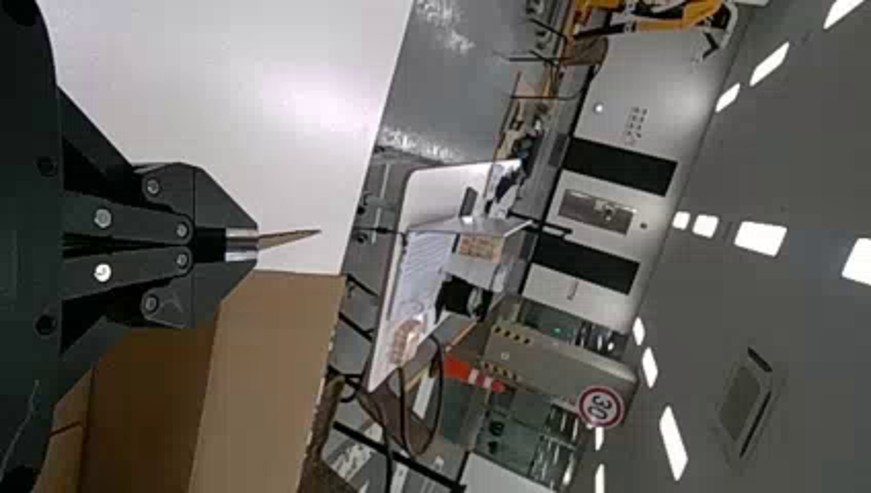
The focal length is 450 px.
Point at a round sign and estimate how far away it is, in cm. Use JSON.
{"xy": [602, 409], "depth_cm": 461.1}
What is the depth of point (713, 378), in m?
4.498
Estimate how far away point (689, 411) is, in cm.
481.0
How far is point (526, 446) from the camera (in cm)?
1192.0
